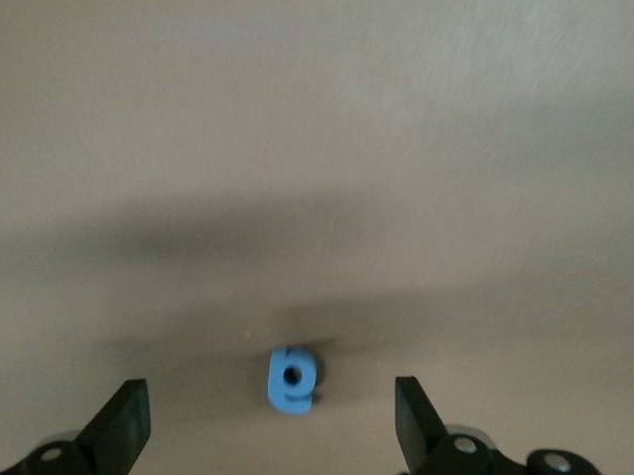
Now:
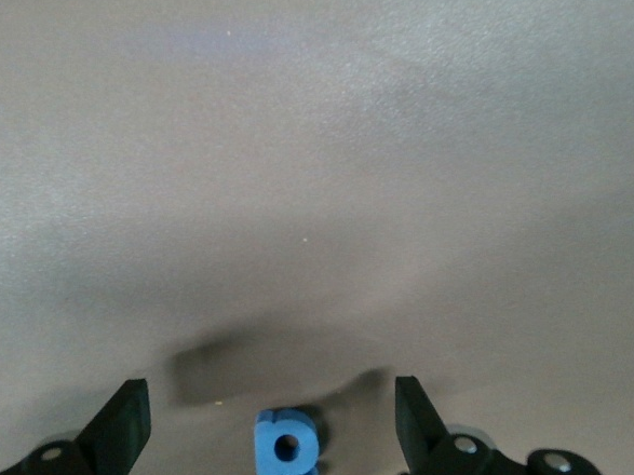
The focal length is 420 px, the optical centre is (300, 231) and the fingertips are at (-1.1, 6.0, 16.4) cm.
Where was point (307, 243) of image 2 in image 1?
[322, 214]
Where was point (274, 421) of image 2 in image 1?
[286, 356]
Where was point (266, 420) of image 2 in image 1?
[280, 354]
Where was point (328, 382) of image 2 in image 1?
[331, 332]
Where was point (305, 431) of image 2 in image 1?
[307, 366]
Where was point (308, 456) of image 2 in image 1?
[307, 385]
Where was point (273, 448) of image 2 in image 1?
[282, 375]
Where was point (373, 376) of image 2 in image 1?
[368, 332]
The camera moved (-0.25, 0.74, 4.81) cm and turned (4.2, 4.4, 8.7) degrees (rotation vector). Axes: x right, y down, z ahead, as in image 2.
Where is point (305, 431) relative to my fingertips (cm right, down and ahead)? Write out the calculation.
Match in image 1: (307, 366)
Lens distortion: small
Corrected for the turn = (307, 366) rotated by (-4.2, -4.4, -8.7) degrees = (298, 400)
Disparity in y = 400 - 431 = -31 px
Pixels from centre = 400 - 231 = 169 px
Depth = (focal length * move down - pixels from centre * move ahead) / disparity = (420 * 0.74 - 169 * 4.81) / (-31) = (310.8 - 812.89) / (-31) = -502.09 / (-31) = 16.2 cm
Right of the camera = (x - centre x) * depth / focal length = (305 - 300) * 16.2 / 420 = 0.2 cm
Down from the camera = (y - centre y) * depth / focal length = (431 - 231) * 16.2 / 420 = 7.7 cm
From the fingertips = (right, down, depth) - fingertips = (0.2, 7.7, 16.2) - (-1.1, 6.0, 16.4) = (1.3, 1.7, -0.2) cm
Between the fingers? maybe
